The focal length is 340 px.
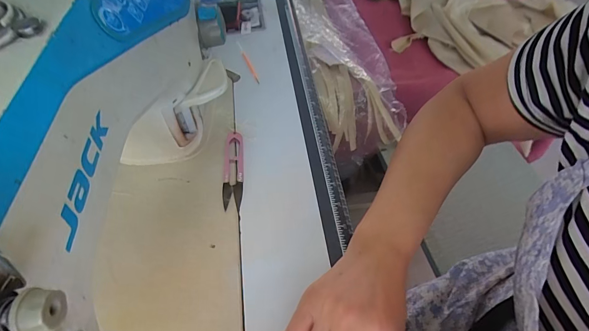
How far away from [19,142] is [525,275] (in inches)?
12.05

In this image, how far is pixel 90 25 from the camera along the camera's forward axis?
188 mm

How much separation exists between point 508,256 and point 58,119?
1.646ft

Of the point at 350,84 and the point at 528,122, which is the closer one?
the point at 528,122

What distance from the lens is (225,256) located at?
31.7cm

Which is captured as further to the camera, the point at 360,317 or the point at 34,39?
the point at 360,317

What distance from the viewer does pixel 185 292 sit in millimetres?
301

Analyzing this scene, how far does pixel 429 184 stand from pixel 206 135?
24.8 cm

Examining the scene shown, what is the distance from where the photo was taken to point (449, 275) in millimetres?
436

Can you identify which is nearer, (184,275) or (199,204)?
(184,275)

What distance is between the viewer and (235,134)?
0.399 metres

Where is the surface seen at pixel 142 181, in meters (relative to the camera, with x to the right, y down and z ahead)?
(-0.172, 0.018, 0.382)

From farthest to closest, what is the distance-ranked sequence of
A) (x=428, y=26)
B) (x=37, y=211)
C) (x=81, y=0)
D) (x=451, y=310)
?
(x=428, y=26), (x=451, y=310), (x=81, y=0), (x=37, y=211)

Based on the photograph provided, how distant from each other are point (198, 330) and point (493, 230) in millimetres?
533

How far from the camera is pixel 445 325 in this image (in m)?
0.392

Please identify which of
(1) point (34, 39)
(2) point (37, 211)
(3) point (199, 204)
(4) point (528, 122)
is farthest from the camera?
(3) point (199, 204)

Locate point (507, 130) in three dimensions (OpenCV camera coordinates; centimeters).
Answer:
(19.8, -3.2, 31.4)

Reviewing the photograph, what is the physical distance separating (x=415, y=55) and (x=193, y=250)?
26.45 inches

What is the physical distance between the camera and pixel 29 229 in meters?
0.130

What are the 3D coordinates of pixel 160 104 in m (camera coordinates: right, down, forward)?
(-0.120, -0.055, 0.302)

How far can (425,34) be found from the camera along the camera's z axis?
0.769 m

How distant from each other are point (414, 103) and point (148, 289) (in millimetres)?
622

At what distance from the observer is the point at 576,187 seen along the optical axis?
8.53 inches
